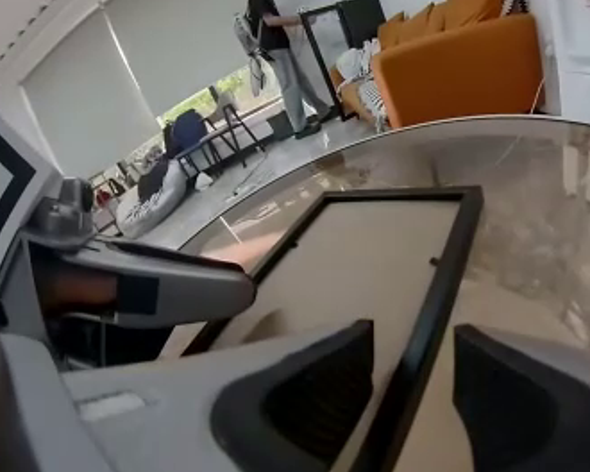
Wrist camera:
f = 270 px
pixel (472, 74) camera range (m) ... 0.702
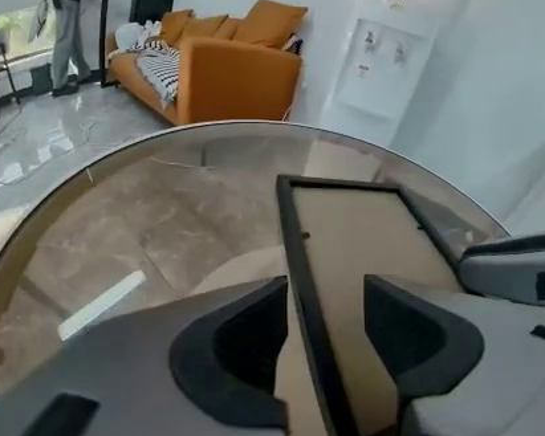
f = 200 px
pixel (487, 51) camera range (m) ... 0.345
